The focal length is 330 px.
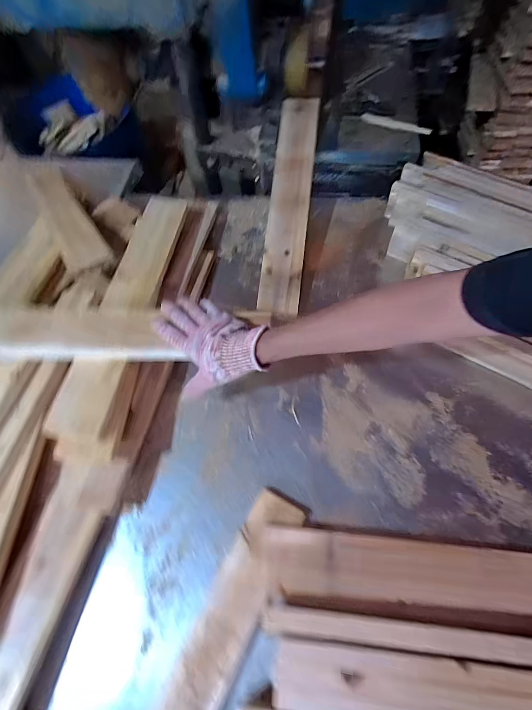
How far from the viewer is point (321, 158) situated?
2.376ft

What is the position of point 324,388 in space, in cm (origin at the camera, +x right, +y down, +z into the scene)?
(9.8, 5.7, 56.0)

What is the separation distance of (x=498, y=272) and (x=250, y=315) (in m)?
0.341

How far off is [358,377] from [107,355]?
404 mm

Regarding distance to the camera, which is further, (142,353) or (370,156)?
(370,156)

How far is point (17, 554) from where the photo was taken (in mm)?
432

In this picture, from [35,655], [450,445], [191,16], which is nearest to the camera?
[35,655]

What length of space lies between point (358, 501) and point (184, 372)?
1.105 ft

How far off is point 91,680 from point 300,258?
707 millimetres

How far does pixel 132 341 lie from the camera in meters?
0.511

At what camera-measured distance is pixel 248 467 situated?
514mm

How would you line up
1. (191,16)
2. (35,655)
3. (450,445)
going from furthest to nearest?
(191,16), (450,445), (35,655)

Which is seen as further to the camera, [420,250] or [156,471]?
[420,250]

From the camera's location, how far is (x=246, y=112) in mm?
777

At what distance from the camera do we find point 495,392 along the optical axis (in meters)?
0.542

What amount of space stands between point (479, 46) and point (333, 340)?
48.92 inches

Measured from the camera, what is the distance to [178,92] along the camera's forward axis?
0.792 meters

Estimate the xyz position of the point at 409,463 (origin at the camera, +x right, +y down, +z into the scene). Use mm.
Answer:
(217, 164, 505)

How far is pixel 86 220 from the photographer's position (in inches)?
26.46

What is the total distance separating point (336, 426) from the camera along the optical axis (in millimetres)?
537

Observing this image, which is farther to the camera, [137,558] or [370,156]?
[370,156]

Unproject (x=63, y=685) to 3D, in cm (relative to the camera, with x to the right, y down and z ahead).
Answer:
(-24.9, 40.6, 40.9)

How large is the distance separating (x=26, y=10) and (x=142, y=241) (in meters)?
0.470
